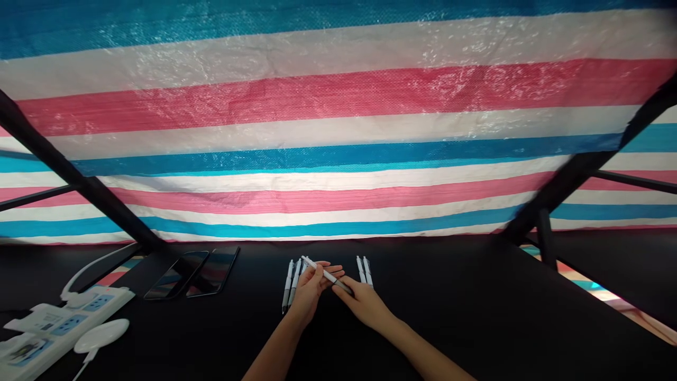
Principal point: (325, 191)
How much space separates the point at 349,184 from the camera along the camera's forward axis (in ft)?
1.158

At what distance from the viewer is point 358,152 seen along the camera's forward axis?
0.998 ft

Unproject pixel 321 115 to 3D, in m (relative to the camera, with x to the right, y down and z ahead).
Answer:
(-0.006, -0.162, 0.269)

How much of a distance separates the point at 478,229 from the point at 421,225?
221mm

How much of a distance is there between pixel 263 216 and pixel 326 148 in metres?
0.265

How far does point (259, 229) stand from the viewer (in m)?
0.462

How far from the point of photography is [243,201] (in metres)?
0.389

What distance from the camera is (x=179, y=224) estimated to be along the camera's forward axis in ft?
1.622

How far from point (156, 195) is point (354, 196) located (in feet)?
1.544

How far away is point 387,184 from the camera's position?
0.357m

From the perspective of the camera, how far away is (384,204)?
1.293ft

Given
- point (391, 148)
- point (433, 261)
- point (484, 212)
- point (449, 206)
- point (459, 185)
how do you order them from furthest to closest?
point (433, 261), point (484, 212), point (449, 206), point (459, 185), point (391, 148)

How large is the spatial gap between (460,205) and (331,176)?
14.03 inches

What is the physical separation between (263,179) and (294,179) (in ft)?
0.233

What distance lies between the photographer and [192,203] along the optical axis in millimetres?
388

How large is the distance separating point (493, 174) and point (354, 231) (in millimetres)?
368

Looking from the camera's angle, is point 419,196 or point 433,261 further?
point 433,261

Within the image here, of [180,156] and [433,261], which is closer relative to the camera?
[180,156]

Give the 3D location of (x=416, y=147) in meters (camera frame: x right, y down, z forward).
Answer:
(0.165, -0.105, 0.301)

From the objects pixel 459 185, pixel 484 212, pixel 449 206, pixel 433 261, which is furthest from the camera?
pixel 433 261

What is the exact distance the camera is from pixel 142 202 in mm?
439

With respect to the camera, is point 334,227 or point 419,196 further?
point 334,227

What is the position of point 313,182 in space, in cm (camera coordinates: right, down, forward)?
(-2.5, -2.5, 35.7)
